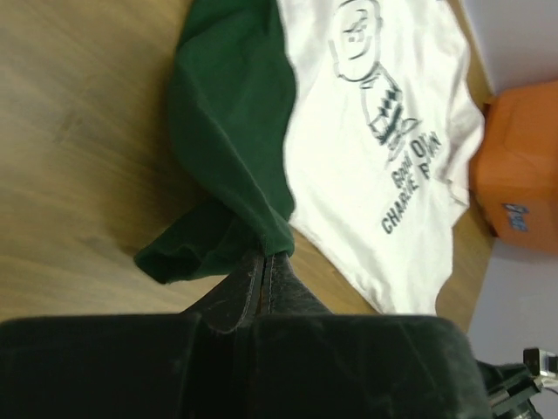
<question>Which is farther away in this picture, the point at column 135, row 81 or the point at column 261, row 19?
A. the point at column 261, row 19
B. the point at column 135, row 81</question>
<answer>A</answer>
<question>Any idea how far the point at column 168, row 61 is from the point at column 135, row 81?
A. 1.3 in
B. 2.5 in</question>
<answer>A</answer>
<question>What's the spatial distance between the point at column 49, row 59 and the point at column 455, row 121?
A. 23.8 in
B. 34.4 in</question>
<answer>A</answer>
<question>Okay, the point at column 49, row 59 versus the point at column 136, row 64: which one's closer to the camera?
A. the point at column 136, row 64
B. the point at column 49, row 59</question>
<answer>B</answer>
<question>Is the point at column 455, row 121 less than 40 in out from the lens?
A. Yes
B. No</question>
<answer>A</answer>
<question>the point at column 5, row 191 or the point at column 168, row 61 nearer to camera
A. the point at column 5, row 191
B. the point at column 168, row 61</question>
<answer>A</answer>
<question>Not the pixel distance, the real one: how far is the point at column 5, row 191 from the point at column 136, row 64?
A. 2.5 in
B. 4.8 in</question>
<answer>B</answer>
